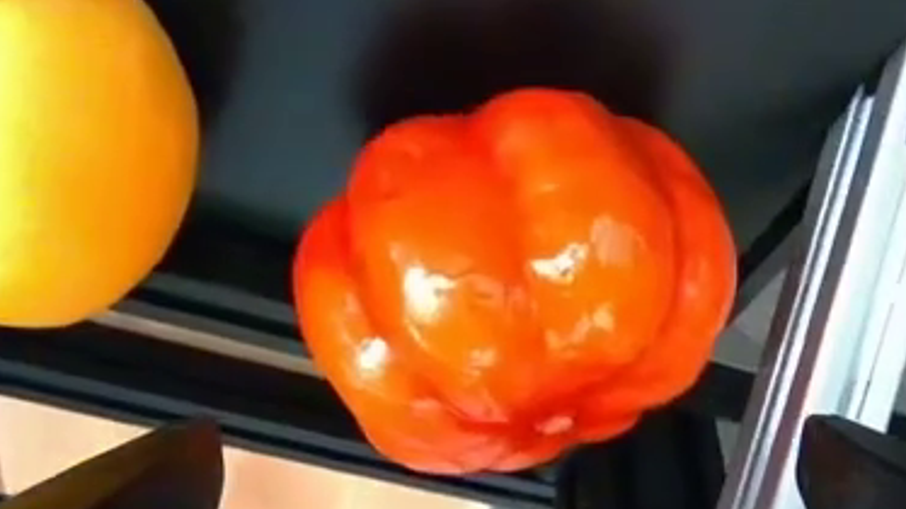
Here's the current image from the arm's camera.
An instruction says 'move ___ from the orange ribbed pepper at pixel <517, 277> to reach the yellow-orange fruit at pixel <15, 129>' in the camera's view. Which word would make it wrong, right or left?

right

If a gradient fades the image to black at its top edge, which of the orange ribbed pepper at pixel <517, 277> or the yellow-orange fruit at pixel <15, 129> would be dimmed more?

the yellow-orange fruit

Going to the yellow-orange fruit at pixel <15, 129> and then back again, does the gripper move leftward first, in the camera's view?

yes

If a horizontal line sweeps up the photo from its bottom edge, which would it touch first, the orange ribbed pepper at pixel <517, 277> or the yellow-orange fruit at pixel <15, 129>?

the orange ribbed pepper

